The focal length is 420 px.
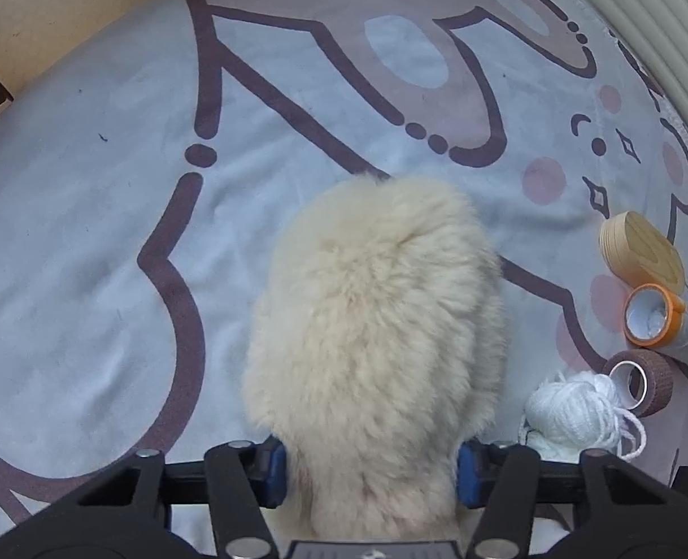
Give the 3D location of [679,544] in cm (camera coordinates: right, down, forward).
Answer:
(5.7, 4.3, 4.4)

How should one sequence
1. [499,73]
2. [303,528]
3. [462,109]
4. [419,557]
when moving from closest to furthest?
1. [419,557]
2. [303,528]
3. [462,109]
4. [499,73]

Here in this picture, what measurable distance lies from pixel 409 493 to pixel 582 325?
0.183 meters

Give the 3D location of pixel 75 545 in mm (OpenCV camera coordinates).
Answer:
(-48, 44, 51)

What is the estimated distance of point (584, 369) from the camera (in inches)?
8.85

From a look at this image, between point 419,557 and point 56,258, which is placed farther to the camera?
point 56,258

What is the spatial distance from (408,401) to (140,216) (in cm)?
14.1

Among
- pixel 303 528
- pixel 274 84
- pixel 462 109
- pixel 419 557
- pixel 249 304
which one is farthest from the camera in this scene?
pixel 462 109

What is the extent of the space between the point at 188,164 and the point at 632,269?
27.9 centimetres

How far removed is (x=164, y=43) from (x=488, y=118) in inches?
7.91

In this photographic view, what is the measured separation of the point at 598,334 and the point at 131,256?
0.882ft

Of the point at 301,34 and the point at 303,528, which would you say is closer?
the point at 303,528

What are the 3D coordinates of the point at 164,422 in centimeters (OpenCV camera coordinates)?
(-7.5, 5.7, 15.6)

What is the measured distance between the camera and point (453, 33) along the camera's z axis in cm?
25.7

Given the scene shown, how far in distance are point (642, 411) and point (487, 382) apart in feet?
0.503

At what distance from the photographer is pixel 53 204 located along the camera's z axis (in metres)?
0.162

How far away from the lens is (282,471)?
0.357 feet

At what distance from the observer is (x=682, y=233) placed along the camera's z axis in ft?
1.015

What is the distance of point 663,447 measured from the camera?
0.793 feet

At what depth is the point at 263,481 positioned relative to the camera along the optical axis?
3.84 inches

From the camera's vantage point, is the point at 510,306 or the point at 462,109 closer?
the point at 510,306

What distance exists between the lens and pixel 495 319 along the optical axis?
13.3cm

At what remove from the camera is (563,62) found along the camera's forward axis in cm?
29.6
